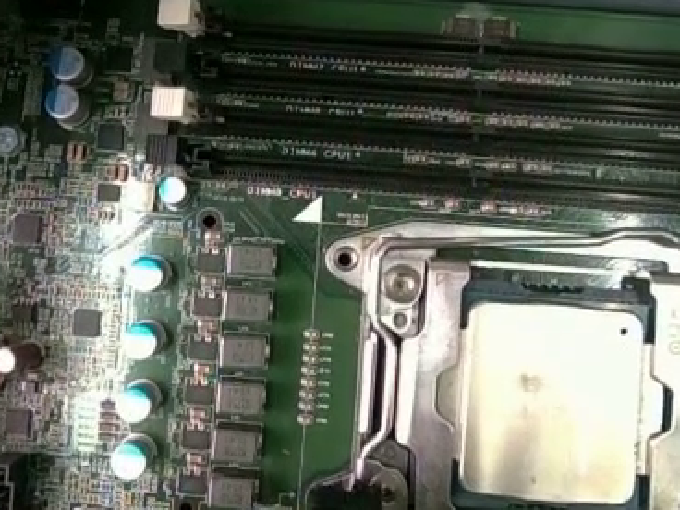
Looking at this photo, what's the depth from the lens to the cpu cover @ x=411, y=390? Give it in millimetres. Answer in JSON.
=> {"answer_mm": 164}
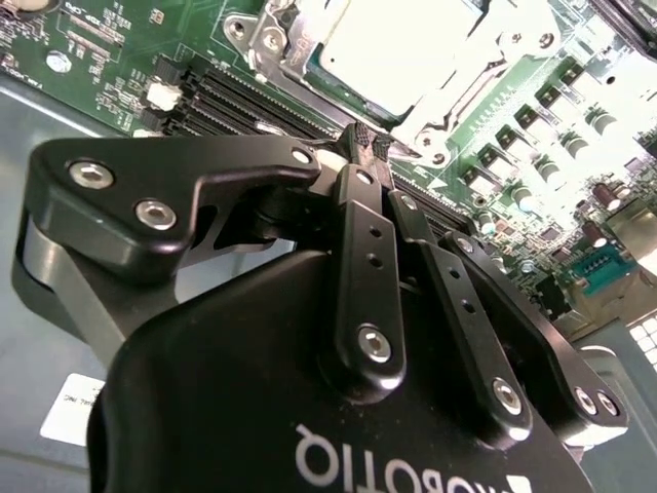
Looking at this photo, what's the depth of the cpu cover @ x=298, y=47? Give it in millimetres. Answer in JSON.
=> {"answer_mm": 139}
